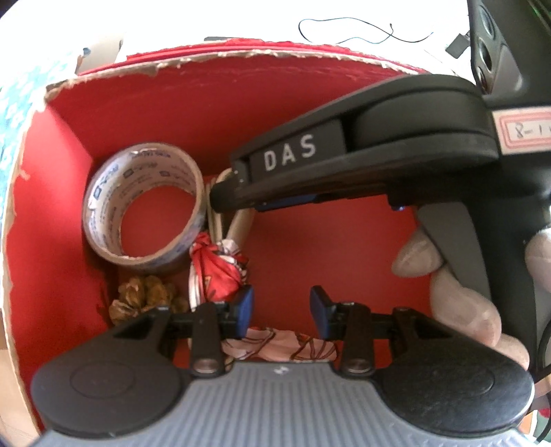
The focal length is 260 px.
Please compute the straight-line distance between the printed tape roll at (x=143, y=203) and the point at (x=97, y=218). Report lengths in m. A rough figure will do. 0.05
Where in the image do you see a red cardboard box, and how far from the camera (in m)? (x=282, y=96), 0.14 m
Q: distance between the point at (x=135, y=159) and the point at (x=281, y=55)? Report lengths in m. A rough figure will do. 0.12
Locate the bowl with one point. no bowl visible
